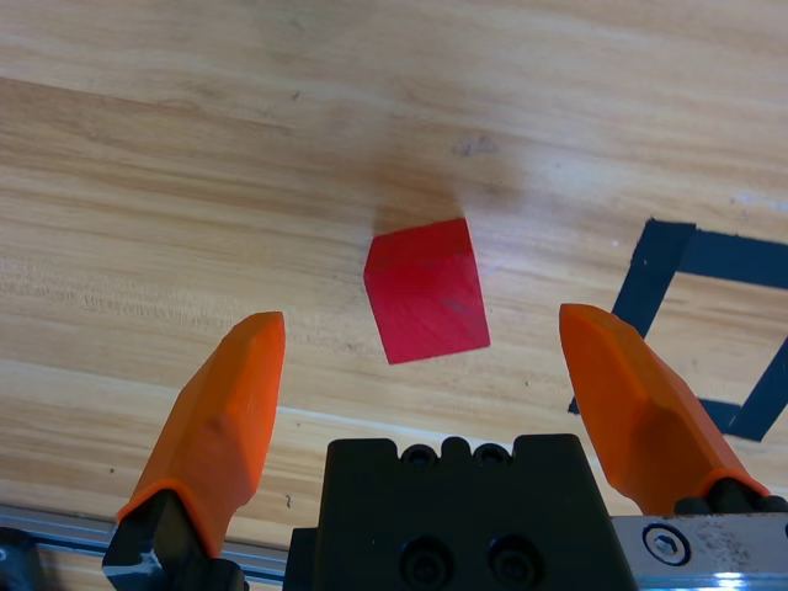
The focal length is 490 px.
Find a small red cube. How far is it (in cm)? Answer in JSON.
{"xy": [420, 271], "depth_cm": 16.9}
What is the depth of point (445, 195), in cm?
19.8
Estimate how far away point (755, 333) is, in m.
0.22
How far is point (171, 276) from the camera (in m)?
0.22
